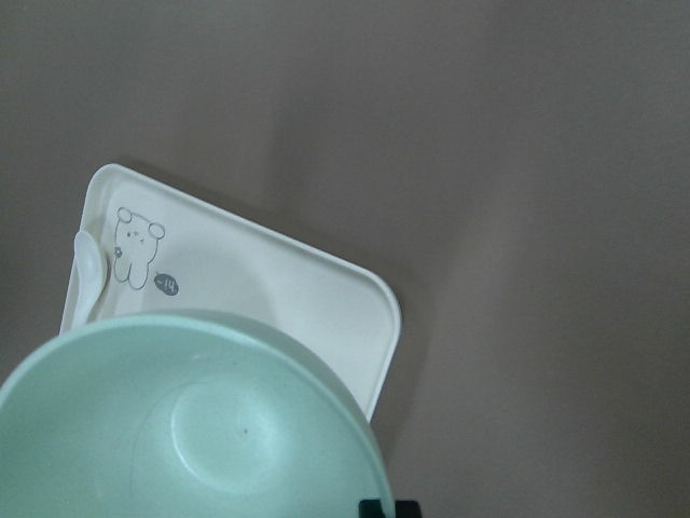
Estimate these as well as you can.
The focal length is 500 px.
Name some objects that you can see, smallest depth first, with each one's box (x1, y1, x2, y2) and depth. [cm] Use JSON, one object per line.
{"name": "white rectangular tray", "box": [81, 164, 401, 419], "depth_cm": 40.3}
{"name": "white plastic spoon", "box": [71, 230, 107, 328], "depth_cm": 42.8}

